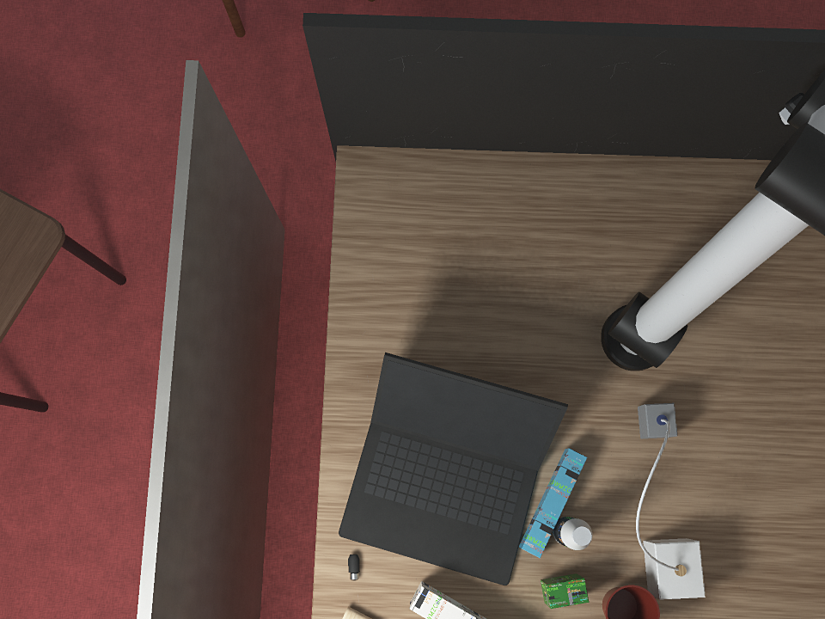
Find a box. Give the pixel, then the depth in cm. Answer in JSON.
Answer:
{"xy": [553, 502], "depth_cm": 156.7}

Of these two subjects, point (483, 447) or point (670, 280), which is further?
point (483, 447)

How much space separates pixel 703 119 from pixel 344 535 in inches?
37.43

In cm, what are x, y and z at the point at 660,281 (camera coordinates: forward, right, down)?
(168.7, 46.1, -5.2)

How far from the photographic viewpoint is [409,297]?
1682mm

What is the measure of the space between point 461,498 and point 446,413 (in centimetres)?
16.5

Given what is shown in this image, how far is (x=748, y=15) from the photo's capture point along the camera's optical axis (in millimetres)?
2532

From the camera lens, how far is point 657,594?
1.52 meters

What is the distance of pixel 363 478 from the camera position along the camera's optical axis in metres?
1.61

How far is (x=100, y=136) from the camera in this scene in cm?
246.8

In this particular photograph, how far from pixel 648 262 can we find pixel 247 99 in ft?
4.24

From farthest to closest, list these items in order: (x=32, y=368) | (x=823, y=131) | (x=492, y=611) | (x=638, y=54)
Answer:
(x=32, y=368), (x=492, y=611), (x=638, y=54), (x=823, y=131)

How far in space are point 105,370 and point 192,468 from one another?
962 mm

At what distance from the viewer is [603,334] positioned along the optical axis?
5.380 ft

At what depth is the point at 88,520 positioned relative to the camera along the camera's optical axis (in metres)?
2.28

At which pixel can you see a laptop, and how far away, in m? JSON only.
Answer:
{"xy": [449, 468], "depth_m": 1.611}

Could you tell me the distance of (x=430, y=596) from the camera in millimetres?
1504

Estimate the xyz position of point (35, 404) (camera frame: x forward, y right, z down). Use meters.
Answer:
(2.252, -0.937, 0.236)

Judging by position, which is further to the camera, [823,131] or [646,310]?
[646,310]
